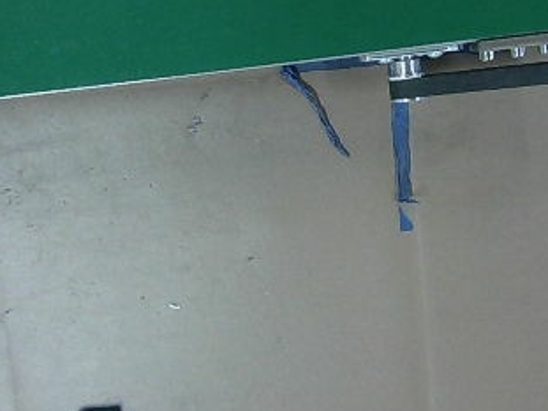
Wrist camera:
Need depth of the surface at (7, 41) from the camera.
Close to 39.6 cm.

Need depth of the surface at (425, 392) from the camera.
Close to 49.1 cm.

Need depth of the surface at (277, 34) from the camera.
Close to 38.6 cm.

